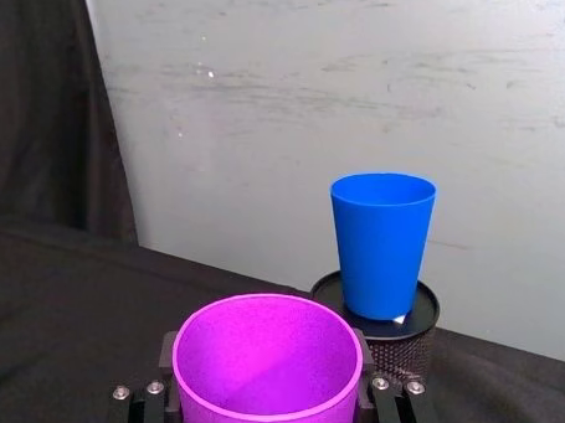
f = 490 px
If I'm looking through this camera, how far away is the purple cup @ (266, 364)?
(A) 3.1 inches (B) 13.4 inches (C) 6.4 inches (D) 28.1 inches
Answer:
(C) 6.4 inches
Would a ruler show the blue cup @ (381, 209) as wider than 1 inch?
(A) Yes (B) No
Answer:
(A) Yes
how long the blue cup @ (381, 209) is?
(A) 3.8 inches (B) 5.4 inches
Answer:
(A) 3.8 inches
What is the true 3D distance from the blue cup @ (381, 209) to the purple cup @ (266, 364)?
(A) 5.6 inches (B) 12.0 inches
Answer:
(A) 5.6 inches
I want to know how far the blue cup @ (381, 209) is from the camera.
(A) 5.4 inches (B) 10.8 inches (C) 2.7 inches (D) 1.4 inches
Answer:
(B) 10.8 inches
